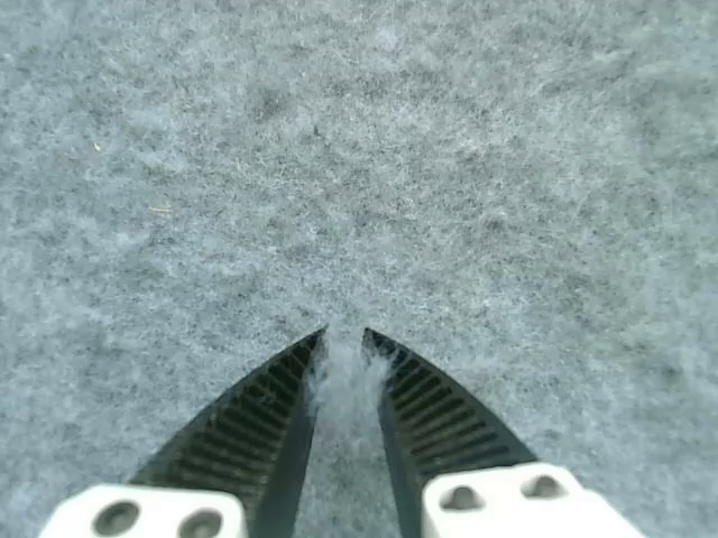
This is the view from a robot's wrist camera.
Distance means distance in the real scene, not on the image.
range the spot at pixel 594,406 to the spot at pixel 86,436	13.7 centimetres
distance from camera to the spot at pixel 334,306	14.1 centimetres
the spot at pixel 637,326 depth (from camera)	13.8 centimetres
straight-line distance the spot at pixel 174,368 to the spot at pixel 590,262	11.9 centimetres
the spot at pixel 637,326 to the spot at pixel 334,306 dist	8.2 centimetres
